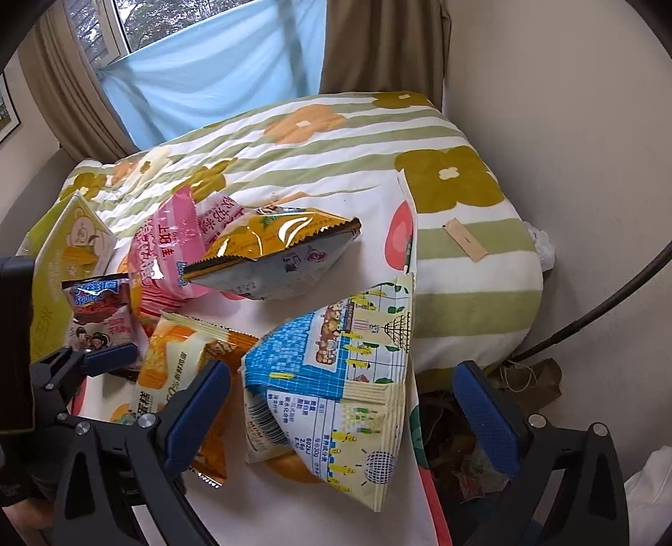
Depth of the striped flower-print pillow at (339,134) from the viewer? The striped flower-print pillow at (339,134) has a depth from the camera of 697 mm.
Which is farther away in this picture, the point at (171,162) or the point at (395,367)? For the point at (171,162) versus the point at (395,367), the deeper object is the point at (171,162).
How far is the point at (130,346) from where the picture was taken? The distance between the camera and the point at (130,346) comes out to 180 mm.
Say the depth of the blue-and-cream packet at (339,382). In this image, the depth of the blue-and-cream packet at (339,382) is roughly 107 mm.
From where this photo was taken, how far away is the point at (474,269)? The photo places the point at (474,269) at a depth of 388 mm.
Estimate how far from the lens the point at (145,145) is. From the viewpoint of this photo, the point at (145,145) is 1137 mm away.
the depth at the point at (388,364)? The point at (388,364) lies at roughly 113 mm from the camera.
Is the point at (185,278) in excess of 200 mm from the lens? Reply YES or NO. NO.
